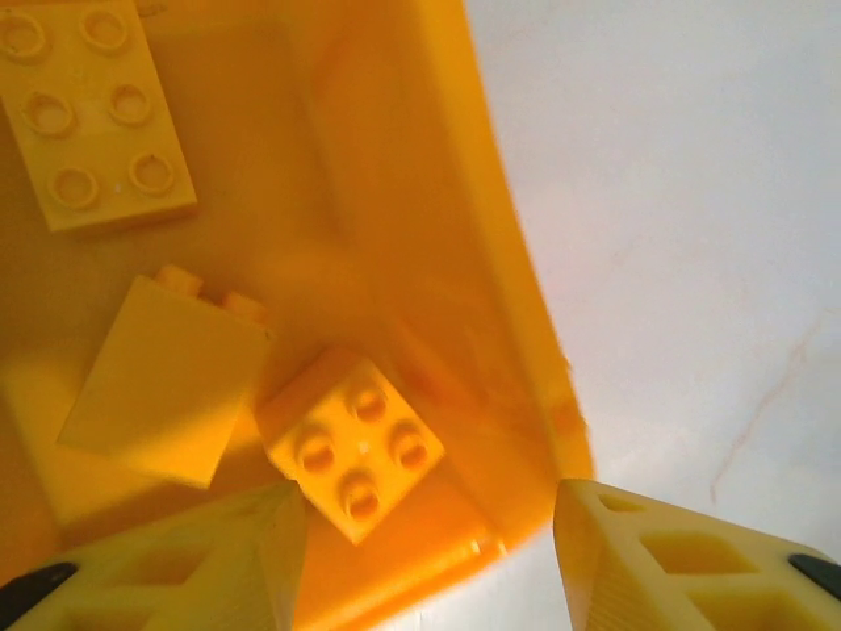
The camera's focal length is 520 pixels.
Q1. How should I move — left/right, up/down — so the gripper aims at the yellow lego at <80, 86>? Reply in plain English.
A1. Adjust 78 mm left and 69 mm up.

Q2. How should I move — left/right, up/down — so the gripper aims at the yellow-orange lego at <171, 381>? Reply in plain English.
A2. Adjust 56 mm left and 10 mm up.

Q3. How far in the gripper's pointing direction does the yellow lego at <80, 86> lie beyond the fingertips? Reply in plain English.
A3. 55 mm more.

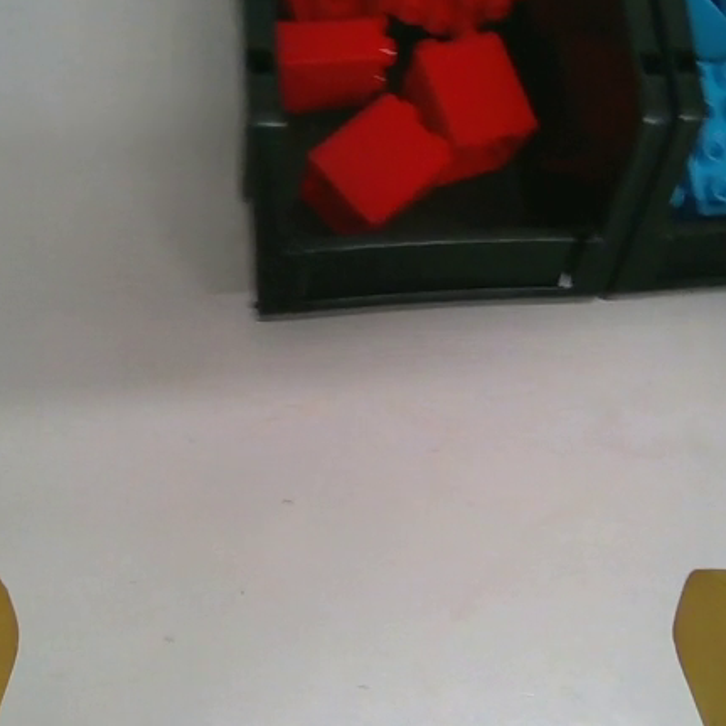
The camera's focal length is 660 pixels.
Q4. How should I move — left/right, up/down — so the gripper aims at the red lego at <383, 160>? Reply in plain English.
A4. Adjust 14 mm right and 37 mm up.

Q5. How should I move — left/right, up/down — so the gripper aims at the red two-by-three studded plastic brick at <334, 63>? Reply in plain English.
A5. Adjust 2 mm left and 66 mm up.

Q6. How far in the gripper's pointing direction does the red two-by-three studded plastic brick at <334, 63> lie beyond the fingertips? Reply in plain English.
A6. 176 mm more.

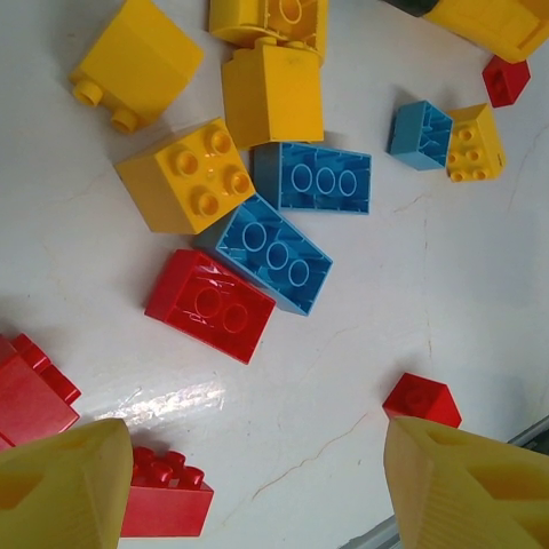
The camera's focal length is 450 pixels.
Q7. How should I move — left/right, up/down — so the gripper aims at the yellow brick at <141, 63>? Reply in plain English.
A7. Adjust 40 mm left and 71 mm up.

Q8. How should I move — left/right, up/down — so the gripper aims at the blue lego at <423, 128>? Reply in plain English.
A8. Adjust 103 mm right and 33 mm up.

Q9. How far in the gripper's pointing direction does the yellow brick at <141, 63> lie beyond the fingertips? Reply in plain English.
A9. 102 mm more.

